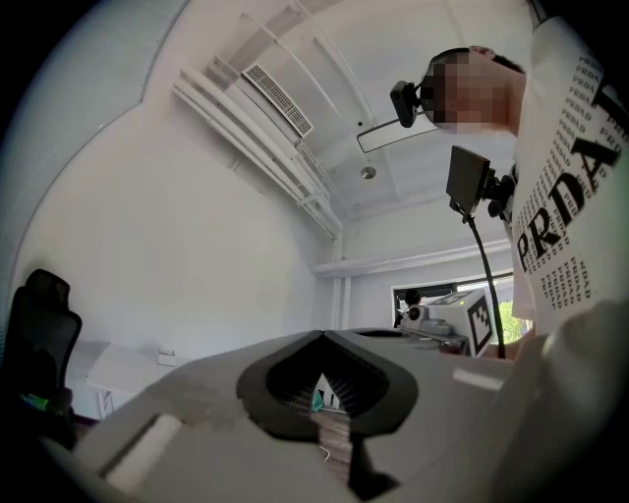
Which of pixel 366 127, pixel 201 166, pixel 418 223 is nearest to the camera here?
pixel 201 166

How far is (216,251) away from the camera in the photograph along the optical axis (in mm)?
1347

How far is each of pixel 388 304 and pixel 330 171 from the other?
2343mm

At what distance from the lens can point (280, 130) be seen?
1.368m

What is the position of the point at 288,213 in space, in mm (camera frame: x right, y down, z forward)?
(-446, -637, 2320)

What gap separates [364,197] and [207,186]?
8.251 ft

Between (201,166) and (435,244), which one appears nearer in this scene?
(201,166)

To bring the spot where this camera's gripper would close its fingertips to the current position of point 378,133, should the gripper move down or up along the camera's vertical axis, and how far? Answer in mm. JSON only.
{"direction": "up", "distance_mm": 1267}

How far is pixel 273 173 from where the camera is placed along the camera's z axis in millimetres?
1737

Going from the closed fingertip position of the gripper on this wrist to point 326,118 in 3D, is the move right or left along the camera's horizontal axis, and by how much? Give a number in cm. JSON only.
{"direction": "right", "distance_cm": 13.5}

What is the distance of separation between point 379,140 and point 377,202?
1.560 m

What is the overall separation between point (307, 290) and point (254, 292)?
38.66 inches

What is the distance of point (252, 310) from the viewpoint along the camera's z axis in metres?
1.566

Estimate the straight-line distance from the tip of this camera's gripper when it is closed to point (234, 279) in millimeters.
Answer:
1636

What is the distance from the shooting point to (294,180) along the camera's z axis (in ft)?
6.258

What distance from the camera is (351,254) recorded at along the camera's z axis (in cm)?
259.2

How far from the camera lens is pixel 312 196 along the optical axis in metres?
2.026

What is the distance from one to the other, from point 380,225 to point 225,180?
8.243 feet

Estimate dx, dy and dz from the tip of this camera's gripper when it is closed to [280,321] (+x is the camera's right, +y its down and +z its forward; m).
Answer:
(-0.487, 0.874, 1.757)

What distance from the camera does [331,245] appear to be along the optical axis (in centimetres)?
287.2

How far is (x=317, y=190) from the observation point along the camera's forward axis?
200.5cm

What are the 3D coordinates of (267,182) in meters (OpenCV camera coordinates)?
(-0.723, -1.063, 2.038)

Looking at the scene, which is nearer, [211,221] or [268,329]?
[211,221]

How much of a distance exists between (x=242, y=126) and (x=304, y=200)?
1.236 metres

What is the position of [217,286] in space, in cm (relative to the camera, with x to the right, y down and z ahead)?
(-98.1, 33.2, 130.3)

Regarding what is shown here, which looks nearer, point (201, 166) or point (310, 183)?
point (201, 166)

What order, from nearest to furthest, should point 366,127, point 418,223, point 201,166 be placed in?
1. point 201,166
2. point 366,127
3. point 418,223
